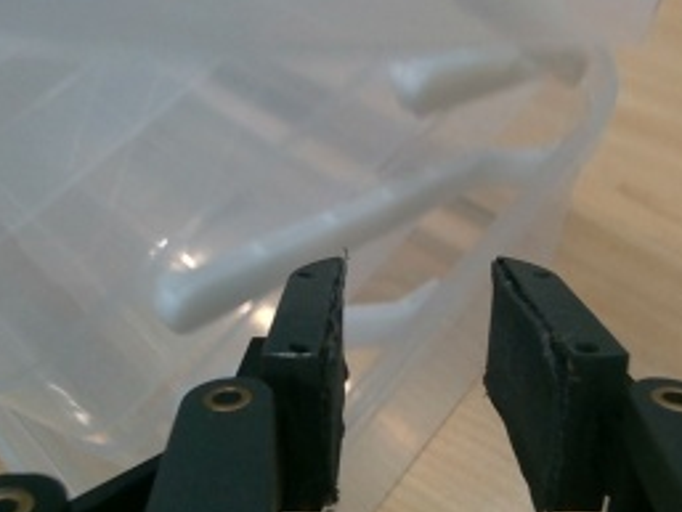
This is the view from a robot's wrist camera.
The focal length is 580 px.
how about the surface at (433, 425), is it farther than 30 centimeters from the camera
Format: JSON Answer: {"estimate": false}
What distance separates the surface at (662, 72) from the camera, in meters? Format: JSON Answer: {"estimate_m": 0.294}
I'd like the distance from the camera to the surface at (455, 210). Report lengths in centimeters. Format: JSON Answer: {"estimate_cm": 26.6}
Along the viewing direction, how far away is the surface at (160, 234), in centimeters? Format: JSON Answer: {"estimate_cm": 28.9}
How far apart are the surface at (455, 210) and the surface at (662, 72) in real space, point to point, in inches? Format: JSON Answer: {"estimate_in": 5.5}
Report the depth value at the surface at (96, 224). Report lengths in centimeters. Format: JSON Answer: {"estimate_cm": 29.9}
